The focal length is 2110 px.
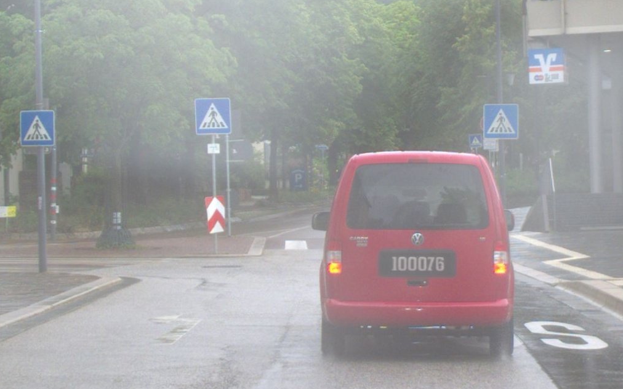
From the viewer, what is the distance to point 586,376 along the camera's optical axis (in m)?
17.8

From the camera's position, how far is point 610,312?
84.8ft

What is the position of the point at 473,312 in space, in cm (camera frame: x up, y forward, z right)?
(-99, 1777, 137)

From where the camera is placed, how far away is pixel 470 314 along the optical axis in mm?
17750

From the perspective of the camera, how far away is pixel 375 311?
58.4 feet

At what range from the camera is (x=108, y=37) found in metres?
48.5

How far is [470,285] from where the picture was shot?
58.5 ft

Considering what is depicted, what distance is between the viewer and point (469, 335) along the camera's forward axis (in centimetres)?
1836

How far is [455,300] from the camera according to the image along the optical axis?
1784cm

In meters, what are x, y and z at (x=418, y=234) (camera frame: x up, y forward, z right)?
(-0.34, 17.86, 0.91)

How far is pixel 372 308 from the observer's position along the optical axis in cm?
1785

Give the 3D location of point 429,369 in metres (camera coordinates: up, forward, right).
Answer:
(-1.45, 17.54, 0.98)

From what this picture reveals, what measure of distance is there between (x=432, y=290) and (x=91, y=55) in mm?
27660
